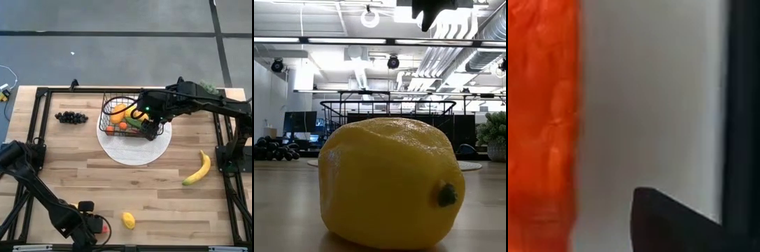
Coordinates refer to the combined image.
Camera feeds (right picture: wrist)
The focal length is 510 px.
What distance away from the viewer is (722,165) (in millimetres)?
147

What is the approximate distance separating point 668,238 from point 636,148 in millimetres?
51

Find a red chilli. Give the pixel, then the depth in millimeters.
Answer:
[523, 135], 112 millimeters

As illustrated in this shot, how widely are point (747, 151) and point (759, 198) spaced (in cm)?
1.4

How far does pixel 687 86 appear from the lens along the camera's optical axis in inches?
5.52

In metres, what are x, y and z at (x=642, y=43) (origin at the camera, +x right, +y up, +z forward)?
(0.001, 0.021, 0.135)

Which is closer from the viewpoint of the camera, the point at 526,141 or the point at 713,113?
the point at 526,141

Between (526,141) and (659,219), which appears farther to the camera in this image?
(526,141)

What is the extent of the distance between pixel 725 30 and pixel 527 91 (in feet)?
0.192

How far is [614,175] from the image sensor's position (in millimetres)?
136

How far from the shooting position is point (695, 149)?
5.64 inches

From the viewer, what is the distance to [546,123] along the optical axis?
0.114 m

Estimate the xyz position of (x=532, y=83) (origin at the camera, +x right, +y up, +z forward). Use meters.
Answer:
(-0.022, 0.009, 0.111)

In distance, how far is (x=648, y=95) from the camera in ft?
0.449

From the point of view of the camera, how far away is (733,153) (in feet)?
0.479

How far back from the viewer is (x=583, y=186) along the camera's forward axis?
5.25 inches

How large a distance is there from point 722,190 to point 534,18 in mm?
72

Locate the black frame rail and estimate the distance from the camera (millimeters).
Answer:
[757, 72], 145 millimeters
